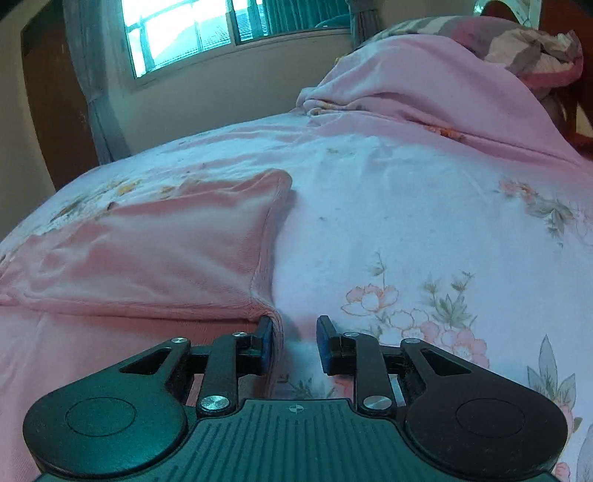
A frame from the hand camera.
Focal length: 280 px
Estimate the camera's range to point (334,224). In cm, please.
21.6 cm
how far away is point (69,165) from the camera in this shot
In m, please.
1.631 m
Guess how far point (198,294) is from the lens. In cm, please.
16.1 cm
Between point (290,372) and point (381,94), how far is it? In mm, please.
482 mm
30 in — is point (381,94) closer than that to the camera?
yes
